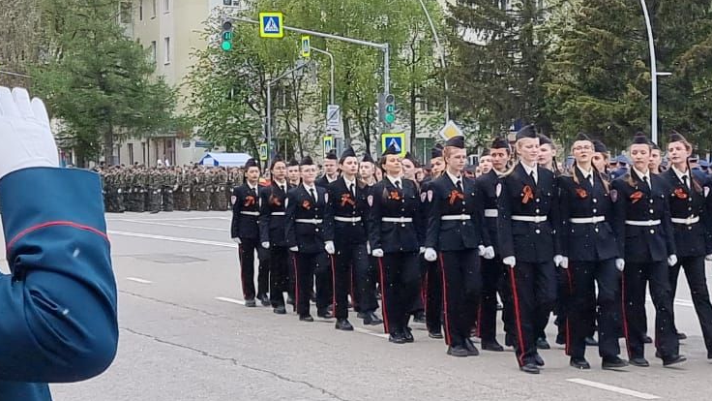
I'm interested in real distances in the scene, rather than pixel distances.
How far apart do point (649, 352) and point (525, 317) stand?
6.23 feet

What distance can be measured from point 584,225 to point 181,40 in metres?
63.1

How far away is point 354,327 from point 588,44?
112 ft

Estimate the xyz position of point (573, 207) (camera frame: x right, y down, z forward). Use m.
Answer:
(1.88, 0.06, 11.01)

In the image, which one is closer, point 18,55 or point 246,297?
point 246,297

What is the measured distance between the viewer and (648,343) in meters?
12.3

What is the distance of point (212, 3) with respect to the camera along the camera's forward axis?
233 ft

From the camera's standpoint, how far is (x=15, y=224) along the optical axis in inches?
81.2

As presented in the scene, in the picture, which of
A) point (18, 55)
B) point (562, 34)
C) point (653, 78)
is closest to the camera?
point (653, 78)

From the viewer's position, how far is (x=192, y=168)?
50416 mm

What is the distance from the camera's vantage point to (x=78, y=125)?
57130 mm

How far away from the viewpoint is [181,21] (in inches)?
2822

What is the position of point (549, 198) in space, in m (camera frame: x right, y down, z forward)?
(1.68, -0.02, 11.08)

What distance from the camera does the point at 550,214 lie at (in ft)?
36.1

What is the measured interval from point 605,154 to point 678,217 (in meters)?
1.24

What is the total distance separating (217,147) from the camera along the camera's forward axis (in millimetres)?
66959

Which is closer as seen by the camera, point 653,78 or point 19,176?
point 19,176

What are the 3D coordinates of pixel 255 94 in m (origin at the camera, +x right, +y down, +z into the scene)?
(-5.10, -5.40, 65.45)

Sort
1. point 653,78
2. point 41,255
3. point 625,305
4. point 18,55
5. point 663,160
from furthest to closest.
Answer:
point 18,55, point 653,78, point 663,160, point 625,305, point 41,255

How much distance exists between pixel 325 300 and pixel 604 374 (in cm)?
537

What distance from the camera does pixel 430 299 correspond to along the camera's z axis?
43.2 ft

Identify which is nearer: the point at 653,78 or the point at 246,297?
the point at 246,297

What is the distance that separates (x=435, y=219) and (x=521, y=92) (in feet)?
140
